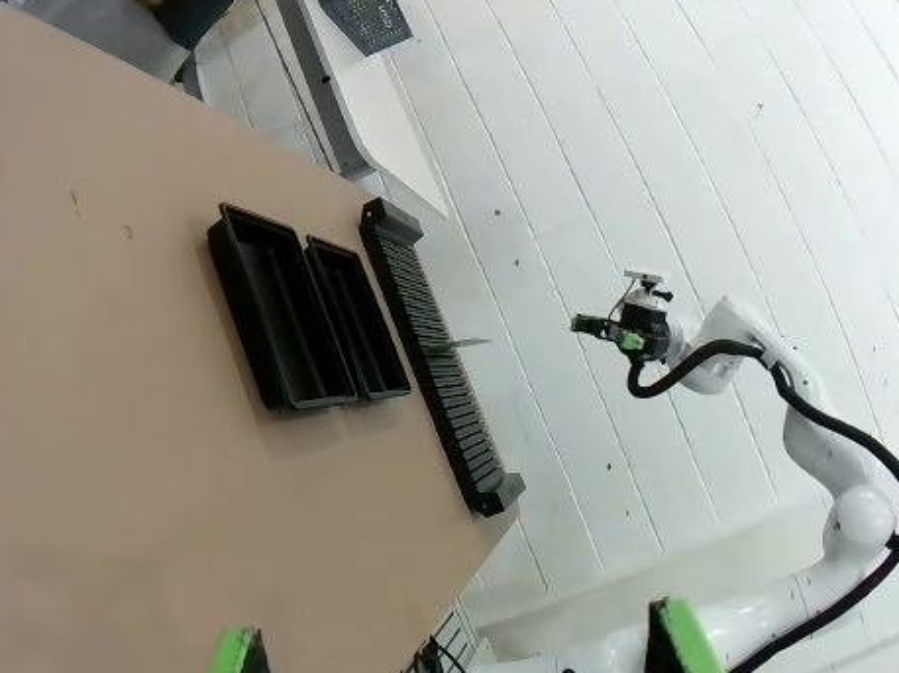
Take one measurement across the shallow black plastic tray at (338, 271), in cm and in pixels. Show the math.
True span ≈ 19.0 cm
Edge pixels: (327, 241), (389, 396)
Span in pixels = sqrt((389 - 327)^2 + (396 - 241)^2) = 167 px
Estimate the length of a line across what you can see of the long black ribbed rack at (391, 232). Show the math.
True span ≈ 47.4 cm
Edge pixels: (376, 201), (501, 510)
Span in pixels = sqrt((501 - 376)^2 + (510 - 201)^2) = 333 px
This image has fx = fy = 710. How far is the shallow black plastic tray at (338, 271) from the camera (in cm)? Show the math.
Distance from the camera = focal length * true span / span in pixels = 710 * 19.0 / 167 = 80.8 cm
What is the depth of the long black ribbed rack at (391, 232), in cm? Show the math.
Distance from the camera = focal length * true span / span in pixels = 710 * 47.4 / 333 = 101.1 cm
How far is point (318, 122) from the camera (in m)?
2.28
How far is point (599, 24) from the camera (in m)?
2.06
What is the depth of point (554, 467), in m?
2.15
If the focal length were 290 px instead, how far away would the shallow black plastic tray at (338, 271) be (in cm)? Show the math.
Distance from the camera = focal length * true span / span in pixels = 290 * 19.0 / 167 = 33.0 cm
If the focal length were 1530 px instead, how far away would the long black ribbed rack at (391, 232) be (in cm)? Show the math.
Distance from the camera = focal length * true span / span in pixels = 1530 * 47.4 / 333 = 217.8 cm
